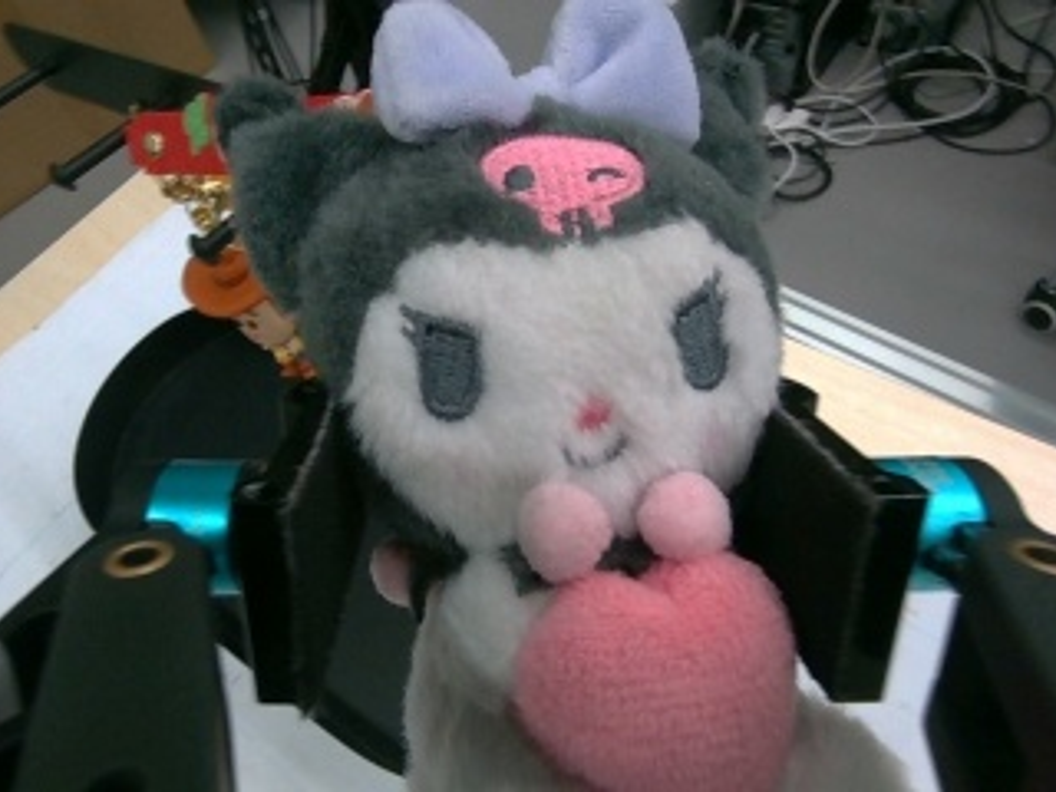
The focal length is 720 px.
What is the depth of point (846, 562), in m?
0.071
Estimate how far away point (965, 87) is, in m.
1.229
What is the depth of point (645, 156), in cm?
8.2
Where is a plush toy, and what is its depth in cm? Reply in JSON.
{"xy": [503, 235], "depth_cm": 7.8}
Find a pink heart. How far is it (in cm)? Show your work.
Pixel: (658, 655)
Opposite edges: (519, 671), (793, 671)
Size in the image = 793 - 519 = 274 px
Real size ~ 2.8 cm
Distance = focal length * real size / size in the image = 720 * 2.8 / 274 = 7.4 cm
